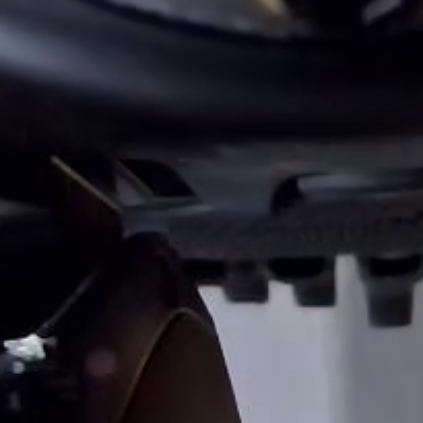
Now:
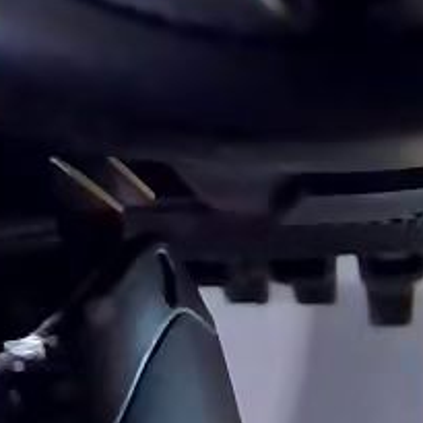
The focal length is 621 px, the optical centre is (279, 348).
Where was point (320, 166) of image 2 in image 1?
on the gripper
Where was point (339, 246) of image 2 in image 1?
on the gripper
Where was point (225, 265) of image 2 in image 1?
on the gripper
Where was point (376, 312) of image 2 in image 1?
on the gripper
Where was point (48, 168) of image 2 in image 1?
on the gripper
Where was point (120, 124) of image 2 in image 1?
on the gripper
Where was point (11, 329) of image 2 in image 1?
on the gripper
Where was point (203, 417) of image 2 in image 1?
on the gripper
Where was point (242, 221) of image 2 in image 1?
on the gripper
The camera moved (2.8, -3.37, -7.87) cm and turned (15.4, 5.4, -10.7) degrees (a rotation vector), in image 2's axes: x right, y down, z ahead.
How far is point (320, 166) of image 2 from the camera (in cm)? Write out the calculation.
Match in image 1: it moves with the camera, so can't triangulate
Estimated depth ≈ 5.8 cm
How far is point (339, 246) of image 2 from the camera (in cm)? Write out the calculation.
Match in image 1: it moves with the camera, so can't triangulate
Estimated depth ≈ 8.9 cm
